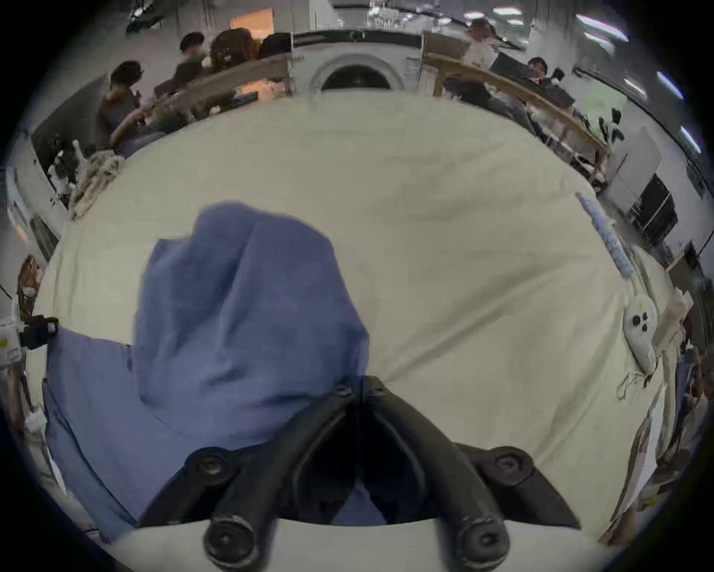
Q: How far is pixel <499, 185> to pixel <485, 126>? Use millimeters. Just the number.
A: 333
Q: How far away from the viewer does pixel <223, 121> sit? Use millimeters. Just the number.
A: 385
Q: Kindly provide the distance between pixel <333, 148> and pixel <365, 156>. Use millimeters. Just the number.
A: 47
Q: What's the depth of pixel <485, 126> in this frame? Use millimeters. Just the number.
A: 356
Q: From this vantage point, how far off is pixel <333, 148>? Use millimeters. Just the number.
A: 230
Q: What distance is pixel <499, 185> from the camera at? Use millimeters. Just the number.
A: 207
Q: I need to know which of pixel <447, 168> and pixel <273, 118> is farther from the camera.
A: pixel <273, 118>
